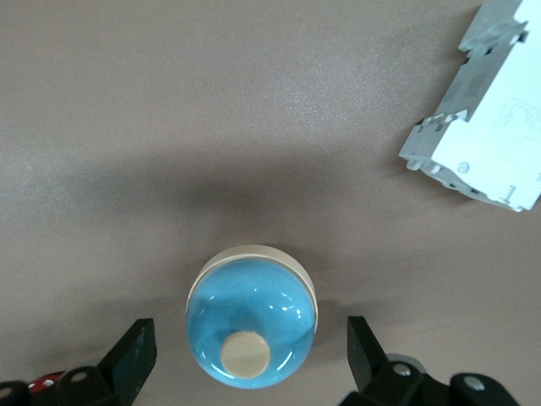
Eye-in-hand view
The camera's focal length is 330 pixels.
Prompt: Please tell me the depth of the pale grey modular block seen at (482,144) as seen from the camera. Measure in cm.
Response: Looks like 11.4cm.

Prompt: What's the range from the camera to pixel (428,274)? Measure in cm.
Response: About 15.9cm from the camera.

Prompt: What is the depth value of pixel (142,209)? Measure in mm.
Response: Roughly 157mm.

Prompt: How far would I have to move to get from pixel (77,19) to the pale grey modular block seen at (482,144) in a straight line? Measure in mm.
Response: About 173mm.

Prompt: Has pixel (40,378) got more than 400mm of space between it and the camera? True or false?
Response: False.

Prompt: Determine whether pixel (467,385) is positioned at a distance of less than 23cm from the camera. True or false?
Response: True.

